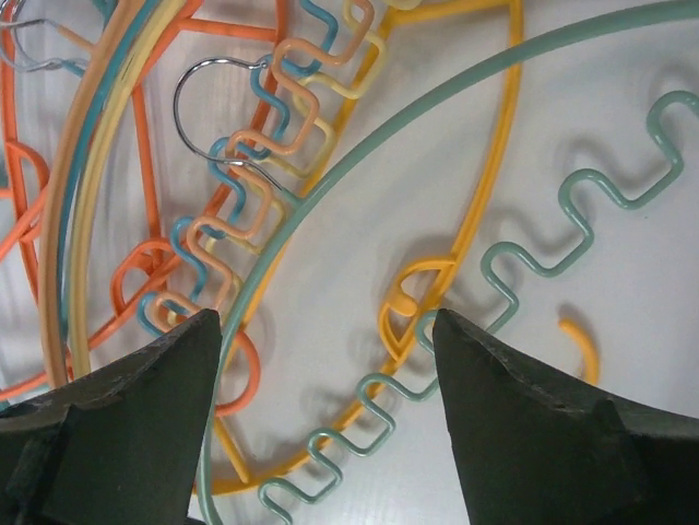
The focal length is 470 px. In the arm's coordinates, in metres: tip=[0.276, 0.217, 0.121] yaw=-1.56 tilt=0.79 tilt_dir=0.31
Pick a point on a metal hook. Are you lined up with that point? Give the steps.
Metal hook: at (241, 163)
Going straight down, the gripper lands at: (388, 264)
Error right in the image: about -0.070 m
Error up in the image: about 0.054 m
Image right, in the arm's axes = (cos(yaw), sin(yaw)) = (cos(-1.56), sin(-1.56)) = (0.011, -1.000)
Image up, in the arm's axes = (-sin(yaw), cos(yaw)) = (1.000, 0.011)
Move = error right * image right + error up * image up = -0.070 * (0.011, -1.000) + 0.054 * (1.000, 0.011) = (0.053, 0.071) m
New position = tip + move = (0.276, 0.217) + (0.053, 0.071) = (0.329, 0.288) m
Distance to move = sqrt(0.053^2 + 0.071^2) = 0.089 m
Lined up (within 0.02 m)? 0.089 >= 0.02, so no
